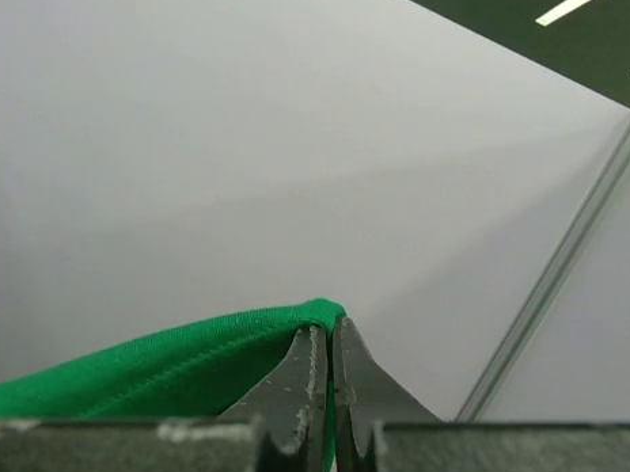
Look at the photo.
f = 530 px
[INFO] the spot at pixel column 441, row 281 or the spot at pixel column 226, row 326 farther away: The spot at pixel column 441, row 281
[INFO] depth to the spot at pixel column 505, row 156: 0.80 m
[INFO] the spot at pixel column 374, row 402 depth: 0.08 m
